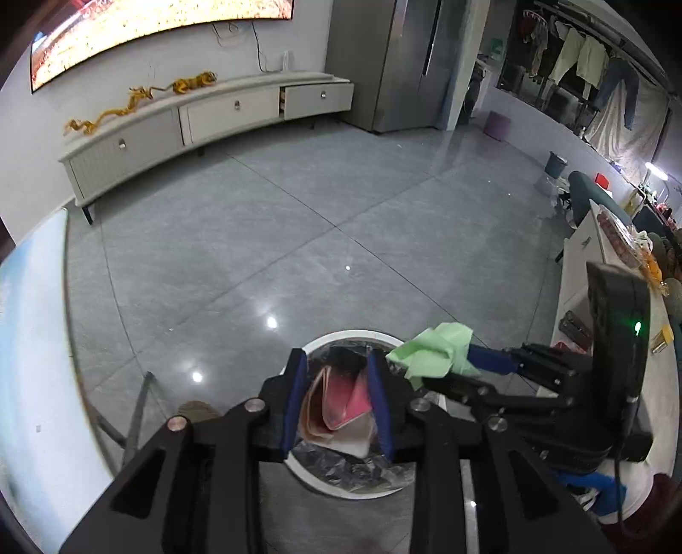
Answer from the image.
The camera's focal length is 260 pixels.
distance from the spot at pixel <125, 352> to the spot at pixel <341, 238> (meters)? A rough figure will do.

Taking depth into account, the spot at pixel <125, 352> and the spot at pixel <341, 238> are 0.81 m apart.

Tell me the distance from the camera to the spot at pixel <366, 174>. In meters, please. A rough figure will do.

The spot at pixel <366, 174> appears at a camera distance of 1.24 m.

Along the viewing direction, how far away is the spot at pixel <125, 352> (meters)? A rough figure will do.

The distance between the lens and the spot at pixel <125, 352> is 0.55 m.

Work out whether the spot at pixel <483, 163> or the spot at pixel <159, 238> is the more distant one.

Comparing how far the spot at pixel <483, 163> and the spot at pixel <159, 238> are from the camera, the farther is the spot at pixel <483, 163>.

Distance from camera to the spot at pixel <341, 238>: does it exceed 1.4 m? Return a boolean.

False

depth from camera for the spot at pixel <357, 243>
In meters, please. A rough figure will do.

The spot at pixel <357, 243> sits 0.91 m from the camera.

